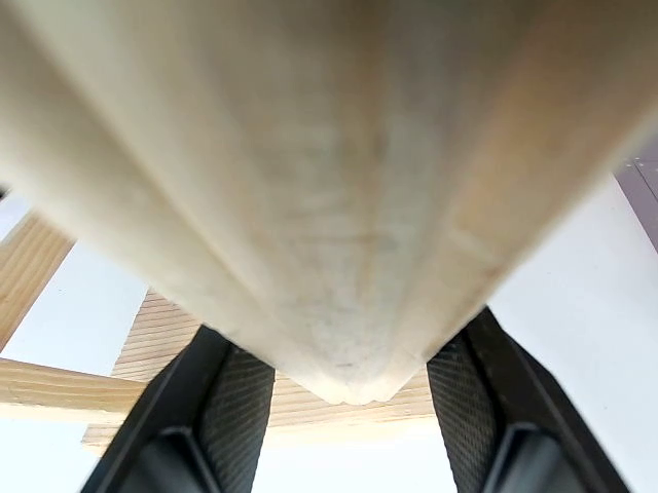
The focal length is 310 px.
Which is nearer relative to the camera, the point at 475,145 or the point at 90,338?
the point at 475,145

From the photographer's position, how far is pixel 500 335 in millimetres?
64

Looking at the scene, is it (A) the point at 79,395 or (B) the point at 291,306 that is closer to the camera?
(B) the point at 291,306

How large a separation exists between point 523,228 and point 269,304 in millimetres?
46

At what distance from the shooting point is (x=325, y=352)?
0.226ft

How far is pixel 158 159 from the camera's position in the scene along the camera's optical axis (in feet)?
0.141

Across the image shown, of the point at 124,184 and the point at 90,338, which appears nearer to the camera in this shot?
the point at 124,184

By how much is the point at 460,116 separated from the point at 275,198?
27 millimetres

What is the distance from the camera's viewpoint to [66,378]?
5.66 inches

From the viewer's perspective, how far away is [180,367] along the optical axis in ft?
0.199

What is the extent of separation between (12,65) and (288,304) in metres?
0.051

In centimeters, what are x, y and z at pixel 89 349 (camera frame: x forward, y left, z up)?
(24.5, 19.6, -6.6)

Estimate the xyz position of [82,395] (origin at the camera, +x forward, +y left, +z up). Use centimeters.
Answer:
(14.5, 11.9, -6.0)

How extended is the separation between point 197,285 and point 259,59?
3.9 cm

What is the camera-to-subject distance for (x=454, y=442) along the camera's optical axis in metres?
0.070

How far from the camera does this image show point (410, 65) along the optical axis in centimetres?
3.6

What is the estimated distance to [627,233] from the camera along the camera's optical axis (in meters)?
0.232

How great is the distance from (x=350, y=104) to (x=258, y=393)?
66 millimetres

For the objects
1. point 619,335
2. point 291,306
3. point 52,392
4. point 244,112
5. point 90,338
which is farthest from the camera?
point 90,338

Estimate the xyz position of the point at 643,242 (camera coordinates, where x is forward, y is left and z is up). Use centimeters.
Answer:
(22.4, -22.0, 1.7)

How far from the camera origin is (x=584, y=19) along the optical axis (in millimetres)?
34

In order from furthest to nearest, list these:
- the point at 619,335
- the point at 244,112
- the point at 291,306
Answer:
the point at 619,335, the point at 291,306, the point at 244,112

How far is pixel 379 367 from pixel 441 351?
0.049 feet
